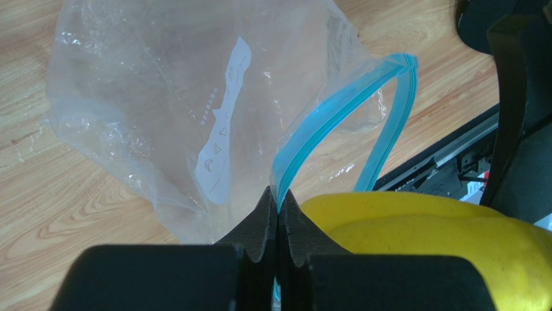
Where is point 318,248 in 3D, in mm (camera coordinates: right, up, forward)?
(11, -25, 76)

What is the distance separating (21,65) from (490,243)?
1.039 feet

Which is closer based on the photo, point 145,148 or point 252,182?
point 145,148

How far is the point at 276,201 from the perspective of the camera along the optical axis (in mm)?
118

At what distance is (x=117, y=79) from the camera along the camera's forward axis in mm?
242

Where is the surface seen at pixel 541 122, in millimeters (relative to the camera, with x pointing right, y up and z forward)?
(126, 16, 131)

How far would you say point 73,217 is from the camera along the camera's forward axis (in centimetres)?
26.8

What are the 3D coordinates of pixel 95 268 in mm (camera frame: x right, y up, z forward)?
(-20, -13, 32)

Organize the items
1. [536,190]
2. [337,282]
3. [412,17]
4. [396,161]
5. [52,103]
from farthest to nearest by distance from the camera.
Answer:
[396,161]
[412,17]
[52,103]
[536,190]
[337,282]

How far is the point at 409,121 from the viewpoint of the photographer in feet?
1.33

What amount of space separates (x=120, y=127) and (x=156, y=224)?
11.1 centimetres

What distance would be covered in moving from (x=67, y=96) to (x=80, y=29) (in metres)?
0.05

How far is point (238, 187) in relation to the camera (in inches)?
12.85

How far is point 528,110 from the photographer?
12.7 cm

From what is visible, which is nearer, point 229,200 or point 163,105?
point 163,105

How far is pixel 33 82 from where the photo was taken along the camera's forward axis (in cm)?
22.1

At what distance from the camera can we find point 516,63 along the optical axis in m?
0.12

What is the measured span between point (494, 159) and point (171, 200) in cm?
27.6

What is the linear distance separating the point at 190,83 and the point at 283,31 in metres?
0.11

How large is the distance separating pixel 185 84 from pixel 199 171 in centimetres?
9.1

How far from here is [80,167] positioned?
0.26m

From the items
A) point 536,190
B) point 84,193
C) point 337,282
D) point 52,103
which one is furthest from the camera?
point 84,193

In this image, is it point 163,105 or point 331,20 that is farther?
point 331,20
